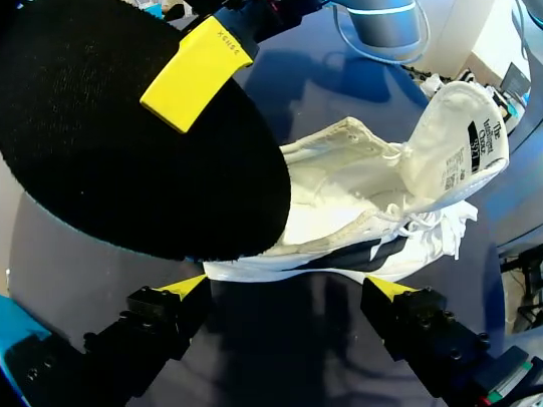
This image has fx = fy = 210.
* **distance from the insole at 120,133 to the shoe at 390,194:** 195 mm
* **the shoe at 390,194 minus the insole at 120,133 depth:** 120 mm
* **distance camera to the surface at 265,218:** 98 mm
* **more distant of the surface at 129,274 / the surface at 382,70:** The surface at 382,70
